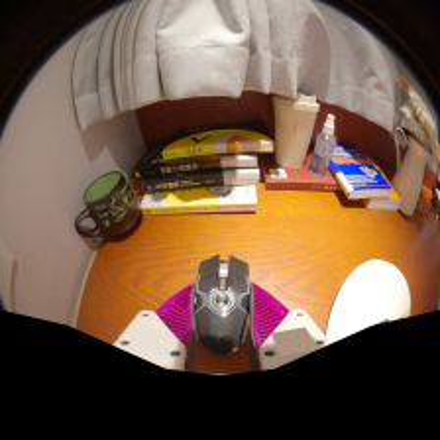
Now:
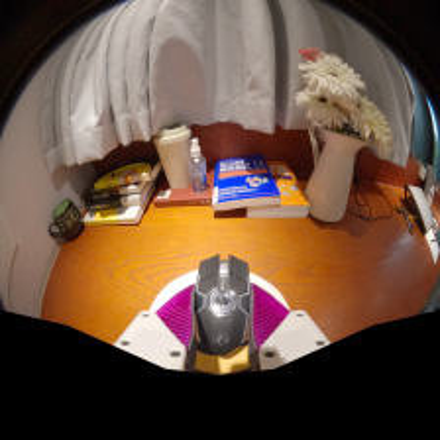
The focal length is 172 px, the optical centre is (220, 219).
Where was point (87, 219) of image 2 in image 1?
[148, 204]
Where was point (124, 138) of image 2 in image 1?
[267, 82]
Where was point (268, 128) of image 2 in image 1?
[390, 127]
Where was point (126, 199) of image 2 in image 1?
[234, 174]
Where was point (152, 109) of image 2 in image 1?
[300, 63]
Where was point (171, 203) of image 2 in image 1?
[291, 185]
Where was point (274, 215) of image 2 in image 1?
[383, 207]
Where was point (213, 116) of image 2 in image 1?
[325, 95]
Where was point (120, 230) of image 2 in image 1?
[225, 222]
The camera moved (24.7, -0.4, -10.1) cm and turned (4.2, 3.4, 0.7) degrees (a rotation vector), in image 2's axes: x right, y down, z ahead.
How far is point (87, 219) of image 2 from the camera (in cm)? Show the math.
Same point in image 1: (148, 204)
Lens distortion: too large to triangulate
Depth: about 40.1 cm
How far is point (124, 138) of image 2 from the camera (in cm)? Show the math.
Same point in image 1: (267, 82)
Lens distortion: too large to triangulate
Depth: about 28.4 cm
